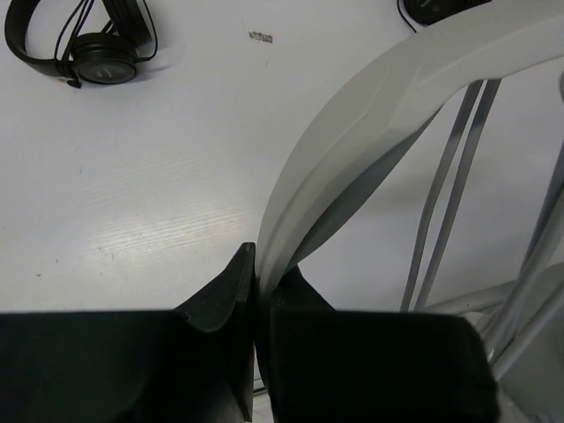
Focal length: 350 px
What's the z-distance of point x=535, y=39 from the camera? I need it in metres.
about 0.068 metres
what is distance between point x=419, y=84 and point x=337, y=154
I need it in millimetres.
about 23 millimetres
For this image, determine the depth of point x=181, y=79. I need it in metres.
about 0.429 metres
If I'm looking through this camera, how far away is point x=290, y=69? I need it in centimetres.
about 43.9 centimetres
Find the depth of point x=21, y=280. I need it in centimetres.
about 39.8 centimetres
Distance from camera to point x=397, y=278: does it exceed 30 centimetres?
yes
